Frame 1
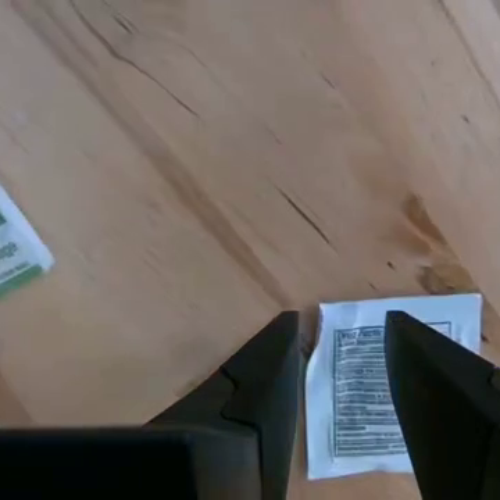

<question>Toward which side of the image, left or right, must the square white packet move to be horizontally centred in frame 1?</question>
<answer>left</answer>
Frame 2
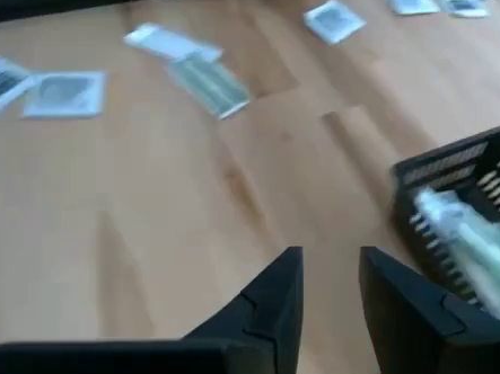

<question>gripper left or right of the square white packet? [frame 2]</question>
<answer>right</answer>
